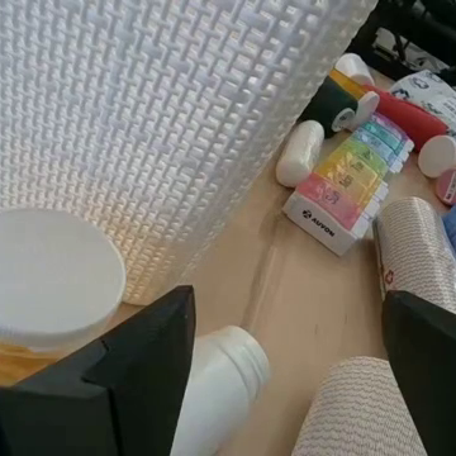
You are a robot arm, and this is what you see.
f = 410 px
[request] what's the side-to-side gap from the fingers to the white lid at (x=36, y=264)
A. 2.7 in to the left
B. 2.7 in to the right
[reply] A
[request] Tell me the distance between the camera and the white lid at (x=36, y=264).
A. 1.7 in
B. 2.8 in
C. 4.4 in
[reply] C
